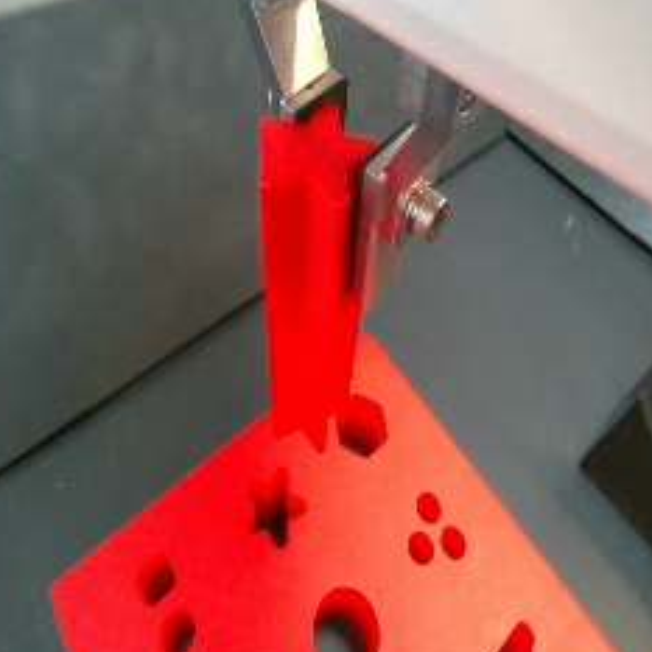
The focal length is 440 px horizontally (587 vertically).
### Check the photo: how much farther is pixel (216, 71) than pixel (242, 633)? (in cm) Digits only.
13.4

### Pixel (572, 239) is how far from the camera? (in cm) Digits only.
47.6

### How far is pixel (597, 317) from me, looking through this camera? (in cm) Digits only.
42.4

### Quick one: depth of pixel (496, 118)? (in cm) Digits only.
55.7

